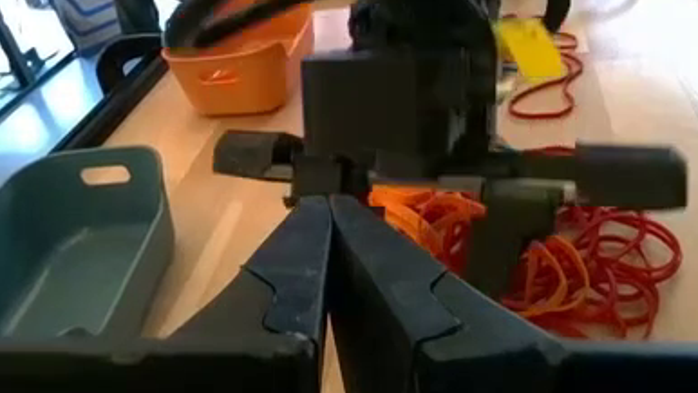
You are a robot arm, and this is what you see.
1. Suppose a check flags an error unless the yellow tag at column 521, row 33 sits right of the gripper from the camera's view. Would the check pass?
yes
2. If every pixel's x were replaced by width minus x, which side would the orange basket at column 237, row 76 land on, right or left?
right
